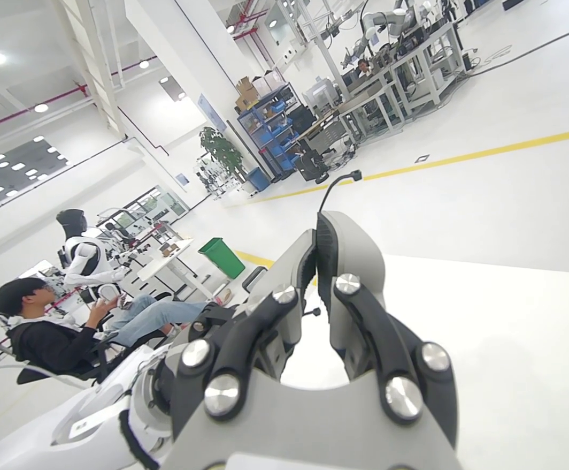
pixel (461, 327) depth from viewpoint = 33.2cm.
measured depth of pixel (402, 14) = 274.4cm.
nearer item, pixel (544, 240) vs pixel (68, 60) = Pixel (544, 240).
